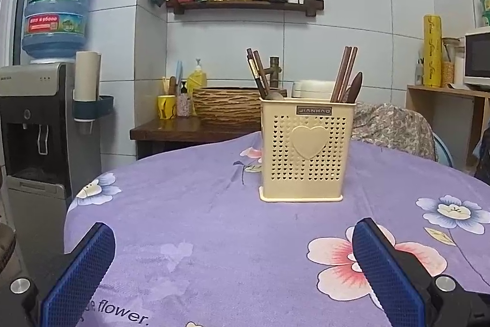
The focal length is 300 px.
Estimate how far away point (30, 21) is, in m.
0.805
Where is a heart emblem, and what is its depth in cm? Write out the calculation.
Pixel: (309, 142)
Endpoints: (291, 142), (326, 142)
Apparent size = 326 - 291 = 35 px
Physical size ≈ 5.3 cm
Distance from the camera = focal length · physical size / apparent size = 300 · 5.3 / 35 = 45.4 cm
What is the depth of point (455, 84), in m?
1.052
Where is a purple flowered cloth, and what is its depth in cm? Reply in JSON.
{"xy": [237, 309], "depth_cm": 21.8}
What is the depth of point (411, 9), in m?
1.298
